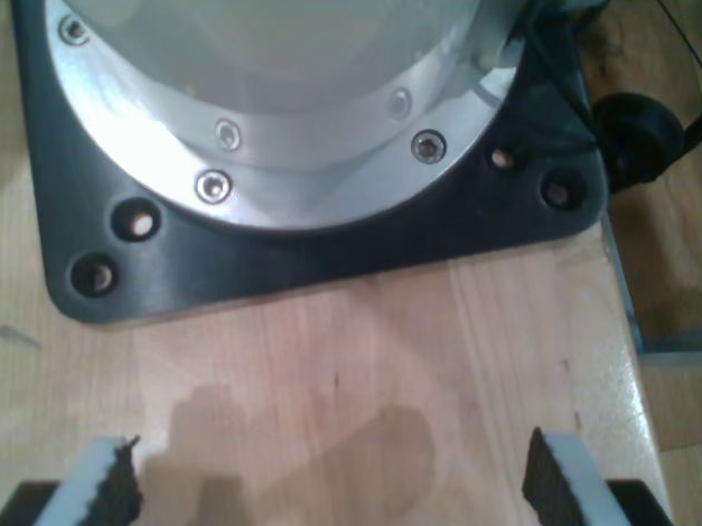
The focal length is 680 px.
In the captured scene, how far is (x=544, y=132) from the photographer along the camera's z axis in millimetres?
179

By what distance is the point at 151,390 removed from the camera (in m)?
0.173

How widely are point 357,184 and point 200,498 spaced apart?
87 millimetres

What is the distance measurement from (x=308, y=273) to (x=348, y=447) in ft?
0.147

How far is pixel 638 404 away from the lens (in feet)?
0.569

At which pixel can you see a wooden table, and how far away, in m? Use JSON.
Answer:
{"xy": [361, 365], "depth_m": 0.174}

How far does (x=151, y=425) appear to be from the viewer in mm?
172

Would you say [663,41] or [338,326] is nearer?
[338,326]

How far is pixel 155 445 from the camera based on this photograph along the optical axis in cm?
17.1

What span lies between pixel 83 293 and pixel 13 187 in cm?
3.6

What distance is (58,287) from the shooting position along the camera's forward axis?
0.563 feet

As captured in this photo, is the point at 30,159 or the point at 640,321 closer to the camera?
the point at 30,159

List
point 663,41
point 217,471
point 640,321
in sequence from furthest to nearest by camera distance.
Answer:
point 663,41 → point 640,321 → point 217,471

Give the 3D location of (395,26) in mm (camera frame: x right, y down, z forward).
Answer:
(8, -41, 120)

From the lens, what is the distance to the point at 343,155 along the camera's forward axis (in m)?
0.163

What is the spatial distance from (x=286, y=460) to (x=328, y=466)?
1.1 centimetres

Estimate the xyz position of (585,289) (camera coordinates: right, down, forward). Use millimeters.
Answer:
(60, 7, 177)

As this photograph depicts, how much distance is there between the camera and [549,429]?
17.2cm
